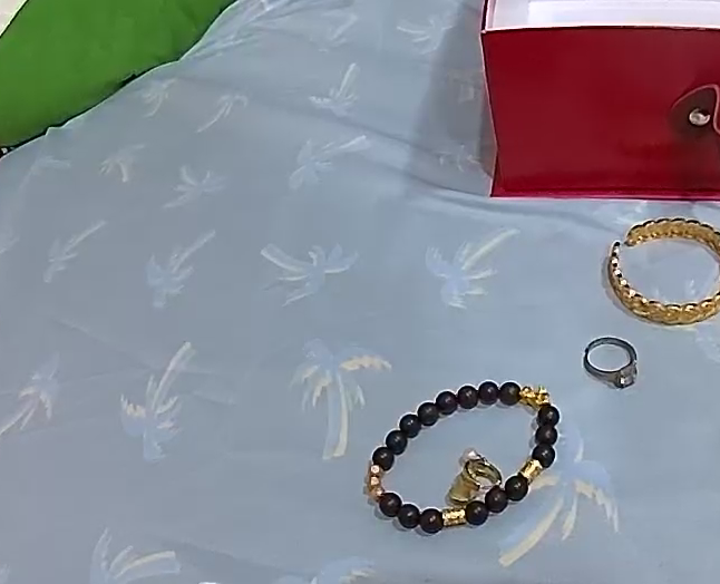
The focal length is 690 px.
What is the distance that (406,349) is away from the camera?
28.4 cm

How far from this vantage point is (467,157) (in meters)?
0.370

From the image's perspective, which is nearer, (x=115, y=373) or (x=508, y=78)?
(x=508, y=78)

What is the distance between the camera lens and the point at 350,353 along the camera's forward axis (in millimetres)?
290

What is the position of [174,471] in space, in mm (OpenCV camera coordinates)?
(-79, 71, 271)

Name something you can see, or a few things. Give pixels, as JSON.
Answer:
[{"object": "black bead bracelet", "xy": [464, 457]}, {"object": "gold bangle", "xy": [671, 271]}, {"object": "silver ring", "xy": [613, 362]}]

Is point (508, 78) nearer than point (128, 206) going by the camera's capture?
Yes

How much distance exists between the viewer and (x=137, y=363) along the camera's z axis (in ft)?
1.057

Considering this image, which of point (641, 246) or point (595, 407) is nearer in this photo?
point (595, 407)

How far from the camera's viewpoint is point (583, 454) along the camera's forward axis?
228 mm

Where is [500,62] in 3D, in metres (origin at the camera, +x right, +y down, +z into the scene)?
(0.058, -0.102, 0.287)

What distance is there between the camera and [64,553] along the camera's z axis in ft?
0.843

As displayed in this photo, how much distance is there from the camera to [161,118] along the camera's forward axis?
1.682 feet

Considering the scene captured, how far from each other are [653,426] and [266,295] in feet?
0.616

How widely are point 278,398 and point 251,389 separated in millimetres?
15

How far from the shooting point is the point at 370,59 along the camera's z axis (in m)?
0.482

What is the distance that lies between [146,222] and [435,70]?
212 mm

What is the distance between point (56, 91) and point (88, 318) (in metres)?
0.311
